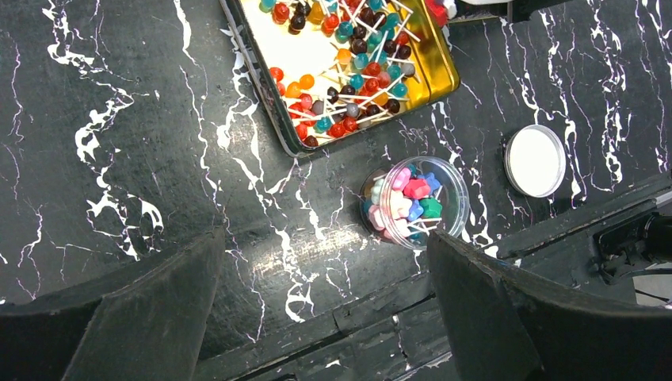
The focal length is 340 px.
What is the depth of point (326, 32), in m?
0.327
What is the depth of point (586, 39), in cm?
44.2
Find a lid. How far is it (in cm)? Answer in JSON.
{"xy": [535, 160], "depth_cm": 40.7}
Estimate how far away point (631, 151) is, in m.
0.464
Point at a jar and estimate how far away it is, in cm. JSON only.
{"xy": [395, 192], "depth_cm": 30.8}
